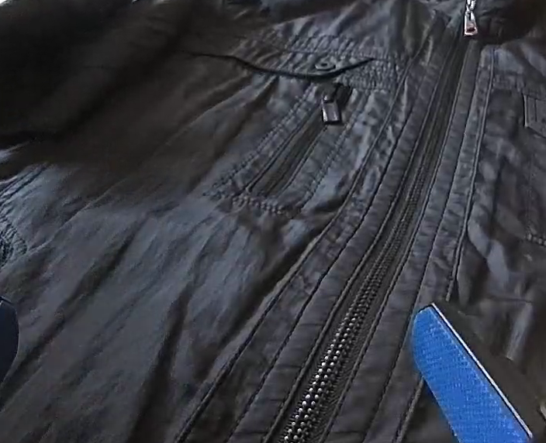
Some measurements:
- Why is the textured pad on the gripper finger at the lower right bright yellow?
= It's blue, not yellow.
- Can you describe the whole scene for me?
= A dark, slightly wrinkled jacket fills nearly the whole view, with a long zip running diagonally down its front. To the left of that zip is a chest pocket with its own zip, and there is stitching along the seams. A blue textured gripper finger reaches in at the lower right, and a bit of another dark blue shape shows at the left edge.
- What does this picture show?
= It shows a close-up of a dark jacket with zips, with part of a blue-padded gripper at the lower right.
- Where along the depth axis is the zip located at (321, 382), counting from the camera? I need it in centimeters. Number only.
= 13.8
